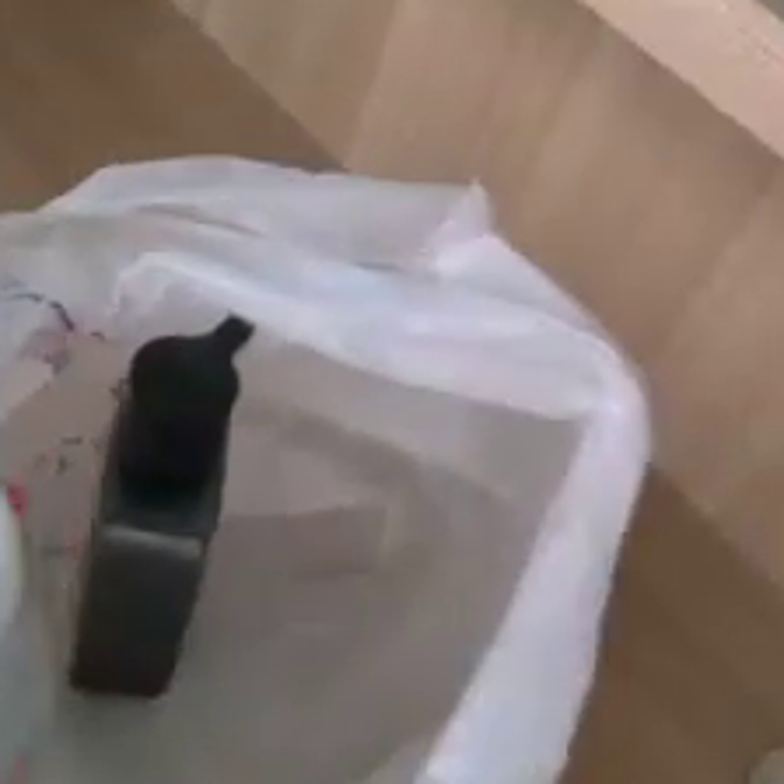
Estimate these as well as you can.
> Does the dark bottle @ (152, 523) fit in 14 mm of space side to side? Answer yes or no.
no
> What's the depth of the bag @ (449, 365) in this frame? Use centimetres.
Roughly 33.4 cm.
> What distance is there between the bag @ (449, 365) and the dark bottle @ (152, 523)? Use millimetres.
I get 98 mm.
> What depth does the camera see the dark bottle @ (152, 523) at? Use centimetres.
32.2 cm, roughly.
